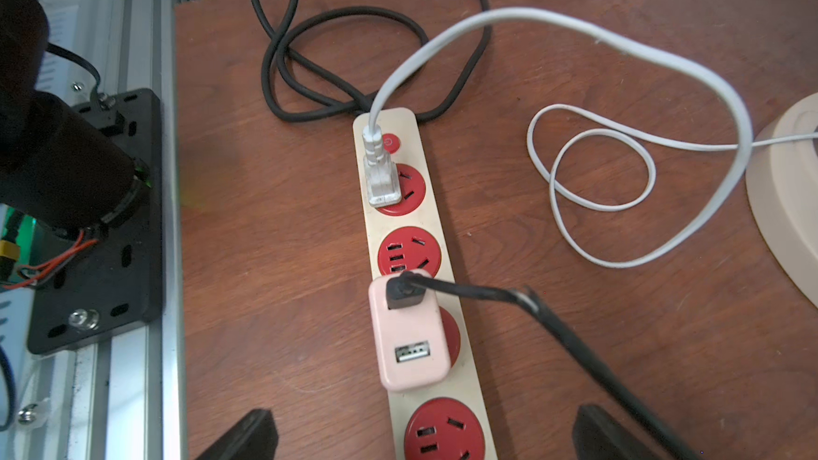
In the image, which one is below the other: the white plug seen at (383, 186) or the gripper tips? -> the gripper tips
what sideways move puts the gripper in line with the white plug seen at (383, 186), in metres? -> left 0.026
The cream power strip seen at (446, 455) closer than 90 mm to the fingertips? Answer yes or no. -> yes
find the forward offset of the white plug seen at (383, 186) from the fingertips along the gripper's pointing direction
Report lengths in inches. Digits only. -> 4.5
